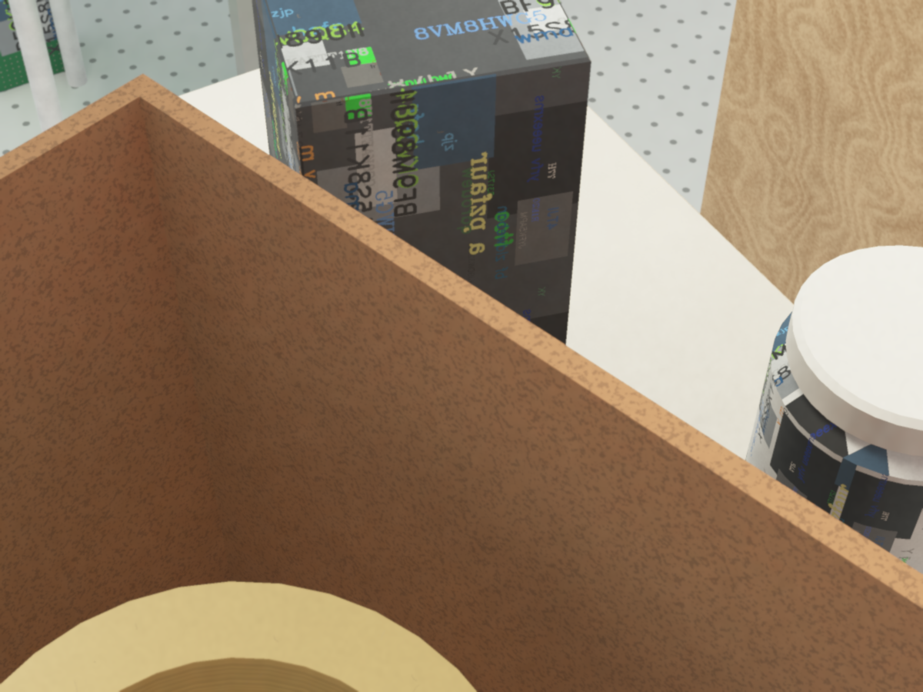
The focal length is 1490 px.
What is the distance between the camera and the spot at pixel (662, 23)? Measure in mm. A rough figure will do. 2304
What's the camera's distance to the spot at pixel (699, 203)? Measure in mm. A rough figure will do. 2027
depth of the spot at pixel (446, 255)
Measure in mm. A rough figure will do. 388
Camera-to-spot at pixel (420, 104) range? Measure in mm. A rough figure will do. 349
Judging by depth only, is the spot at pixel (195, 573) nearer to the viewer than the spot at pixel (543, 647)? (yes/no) No
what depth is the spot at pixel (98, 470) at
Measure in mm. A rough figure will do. 381
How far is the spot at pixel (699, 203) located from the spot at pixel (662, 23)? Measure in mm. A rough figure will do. 412
